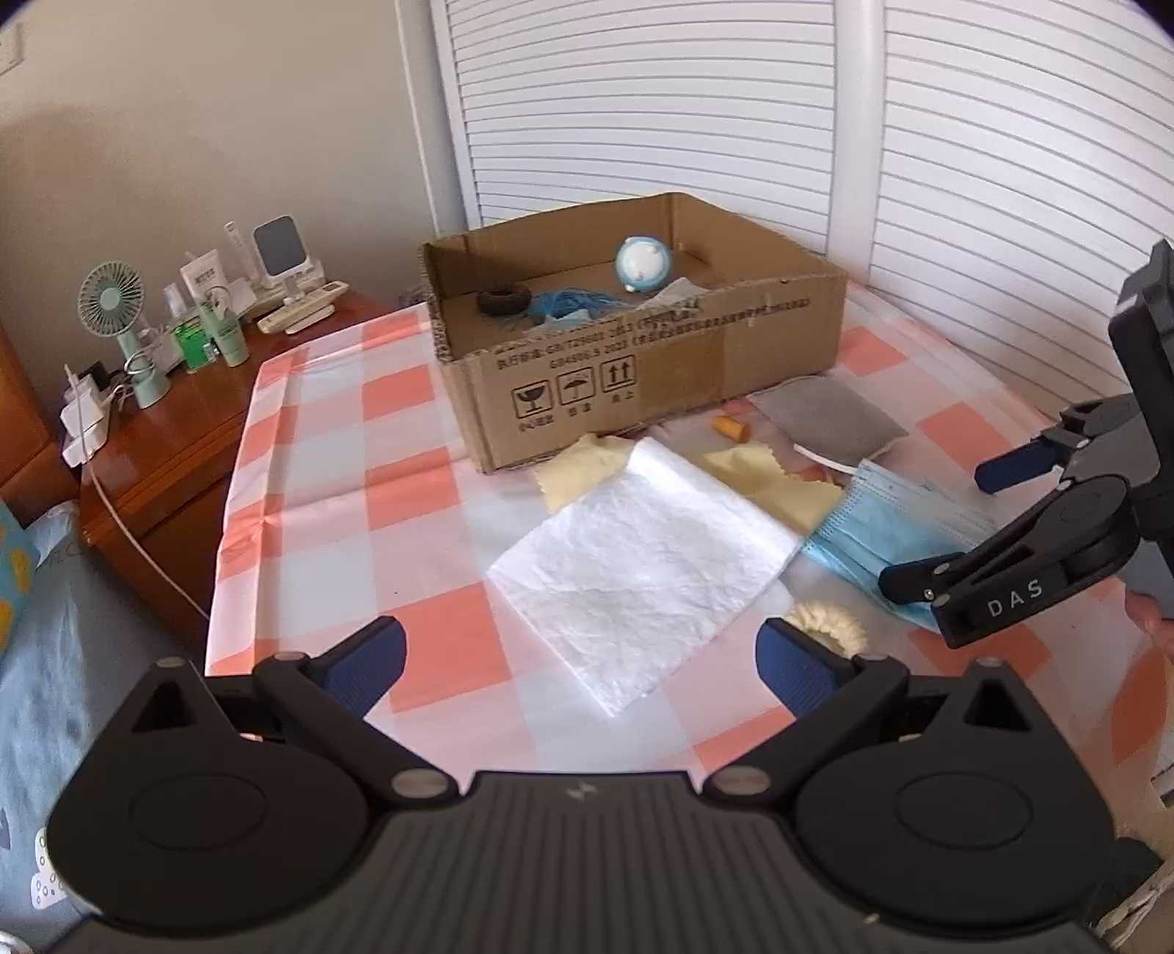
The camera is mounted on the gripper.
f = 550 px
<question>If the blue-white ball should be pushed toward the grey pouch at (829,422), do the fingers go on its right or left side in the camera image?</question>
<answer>Left</answer>
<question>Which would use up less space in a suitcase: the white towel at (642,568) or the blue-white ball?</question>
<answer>The blue-white ball</answer>
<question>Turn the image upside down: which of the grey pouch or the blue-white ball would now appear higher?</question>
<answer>The grey pouch</answer>
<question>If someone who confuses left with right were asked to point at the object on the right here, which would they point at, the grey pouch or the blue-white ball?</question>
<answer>The blue-white ball</answer>
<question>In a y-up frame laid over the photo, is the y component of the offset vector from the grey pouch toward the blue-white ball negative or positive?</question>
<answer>Positive</answer>
